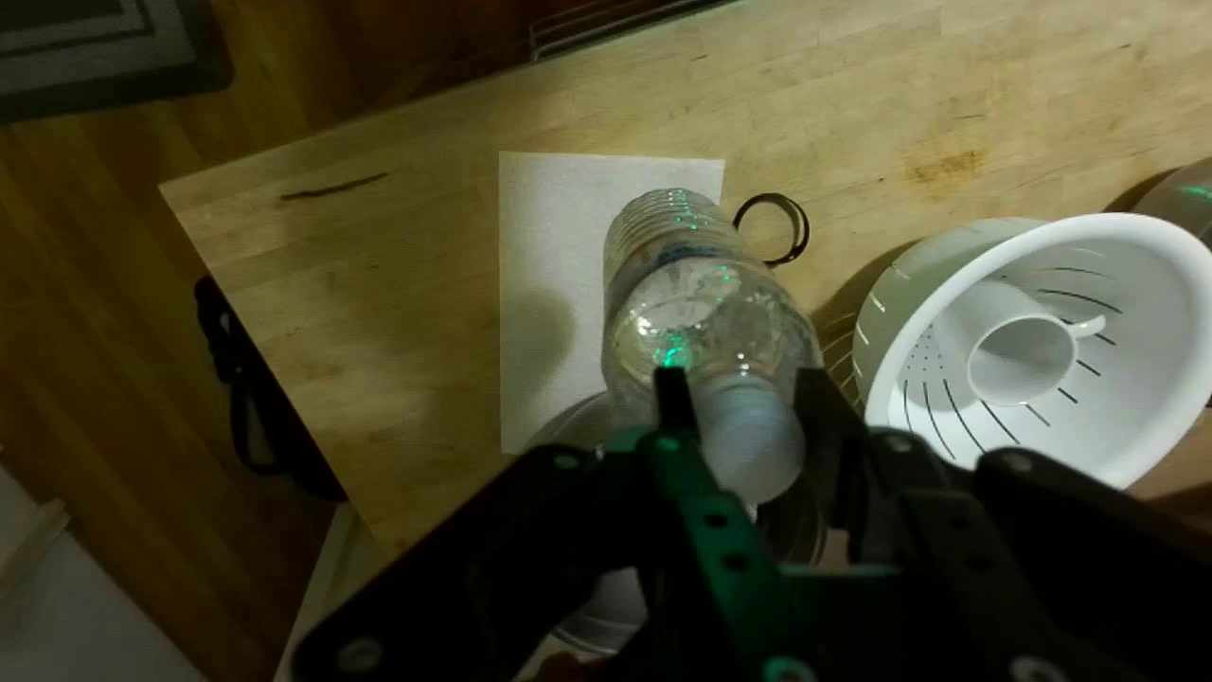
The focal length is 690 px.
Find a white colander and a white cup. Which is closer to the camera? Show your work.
White colander: pixel (1117, 266), depth ≈ 52.2 cm
White cup: pixel (1011, 344), depth ≈ 60.3 cm
Depths: 52.2 < 60.3
Closer to the camera: white colander
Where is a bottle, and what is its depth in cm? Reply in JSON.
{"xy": [704, 318], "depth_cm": 19.3}
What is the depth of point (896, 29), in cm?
51.5
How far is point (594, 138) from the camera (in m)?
0.527
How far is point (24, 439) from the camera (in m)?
1.580
